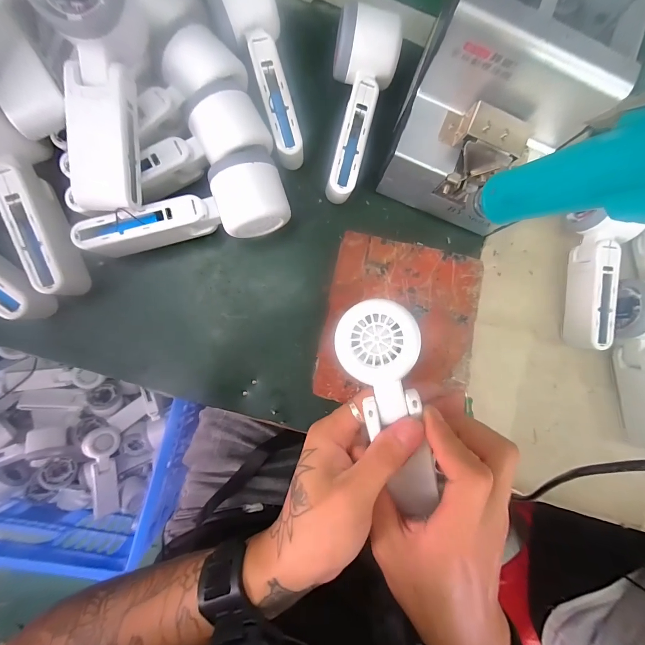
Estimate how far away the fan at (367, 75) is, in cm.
29.5
